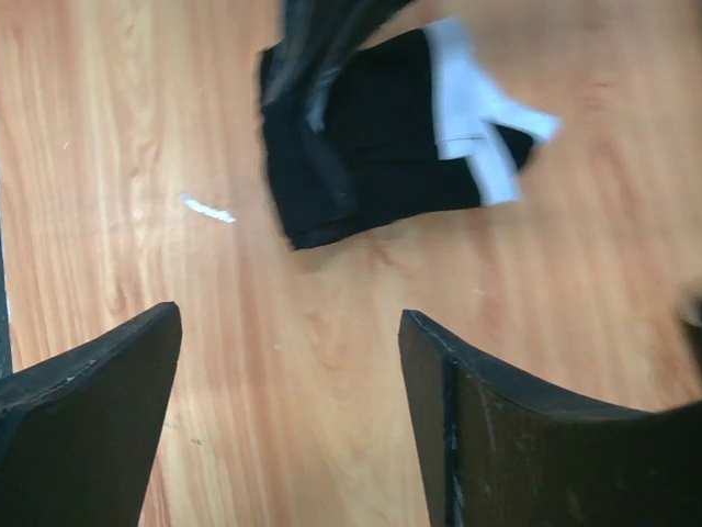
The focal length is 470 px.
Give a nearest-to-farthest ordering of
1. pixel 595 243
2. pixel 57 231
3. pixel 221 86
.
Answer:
pixel 57 231 → pixel 221 86 → pixel 595 243

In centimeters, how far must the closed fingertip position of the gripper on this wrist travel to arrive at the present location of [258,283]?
11.3

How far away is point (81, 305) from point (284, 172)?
0.13 m

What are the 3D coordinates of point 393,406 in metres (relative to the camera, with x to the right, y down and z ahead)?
(0.023, 0.078, 0.261)

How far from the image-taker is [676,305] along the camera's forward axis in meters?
0.30

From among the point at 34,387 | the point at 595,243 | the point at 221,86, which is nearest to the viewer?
the point at 34,387

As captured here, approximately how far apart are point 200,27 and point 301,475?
26.2cm

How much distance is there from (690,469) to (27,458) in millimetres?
81

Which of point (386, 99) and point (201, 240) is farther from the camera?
point (386, 99)

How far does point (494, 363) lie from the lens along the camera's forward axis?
9.9 cm

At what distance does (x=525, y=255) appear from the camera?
28.9 cm

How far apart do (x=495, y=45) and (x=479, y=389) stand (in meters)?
0.28

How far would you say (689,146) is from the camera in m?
0.32

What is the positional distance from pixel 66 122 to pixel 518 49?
279 millimetres

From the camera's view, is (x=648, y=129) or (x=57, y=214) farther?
(x=648, y=129)

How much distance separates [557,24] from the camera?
0.32 metres

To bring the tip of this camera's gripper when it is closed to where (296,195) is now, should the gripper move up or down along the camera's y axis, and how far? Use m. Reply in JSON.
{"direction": "up", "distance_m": 0.050}

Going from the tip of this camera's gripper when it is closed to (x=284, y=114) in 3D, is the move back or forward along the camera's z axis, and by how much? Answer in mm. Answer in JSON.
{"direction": "forward", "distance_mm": 81}

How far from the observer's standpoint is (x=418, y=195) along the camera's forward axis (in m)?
0.27

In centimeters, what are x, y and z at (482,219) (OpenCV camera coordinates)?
(7.7, -2.6, 28.7)

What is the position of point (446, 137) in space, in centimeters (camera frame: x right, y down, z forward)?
(5.6, -7.4, 28.3)

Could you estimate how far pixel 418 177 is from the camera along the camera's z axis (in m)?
0.27

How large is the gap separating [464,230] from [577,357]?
0.10 meters

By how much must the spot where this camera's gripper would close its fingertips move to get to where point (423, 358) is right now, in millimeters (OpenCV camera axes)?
(38, 6, -32)

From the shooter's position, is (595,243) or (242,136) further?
(595,243)

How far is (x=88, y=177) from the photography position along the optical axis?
248mm

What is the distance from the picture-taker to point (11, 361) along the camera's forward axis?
0.751 feet
